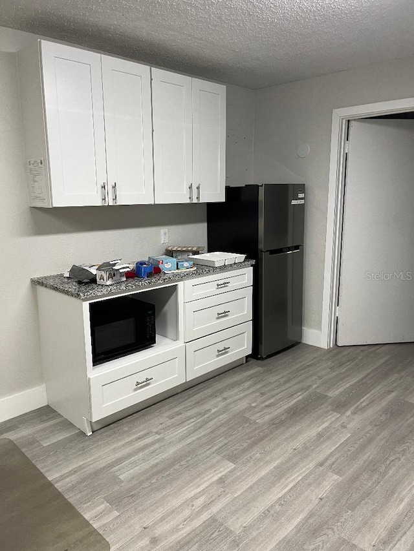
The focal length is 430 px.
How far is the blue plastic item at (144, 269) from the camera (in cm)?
292.8
